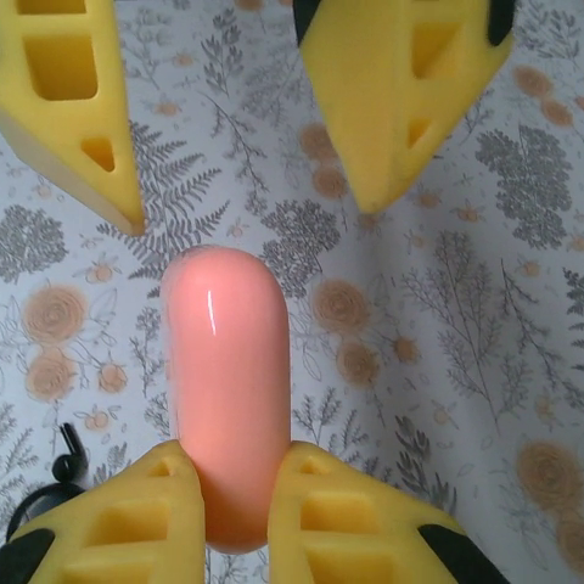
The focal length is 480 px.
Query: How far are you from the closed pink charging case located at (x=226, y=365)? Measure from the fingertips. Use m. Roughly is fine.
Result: 0.03 meters
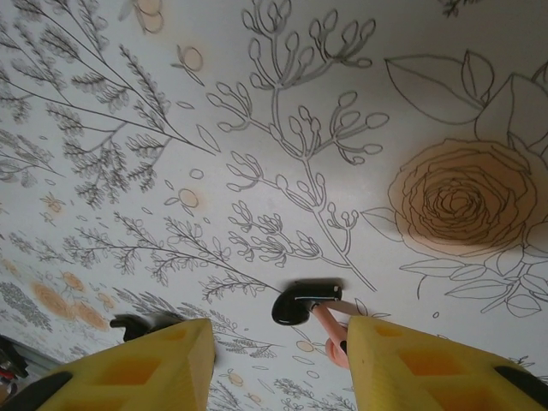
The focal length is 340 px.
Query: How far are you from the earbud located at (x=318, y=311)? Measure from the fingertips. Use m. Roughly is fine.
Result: 0.05 meters
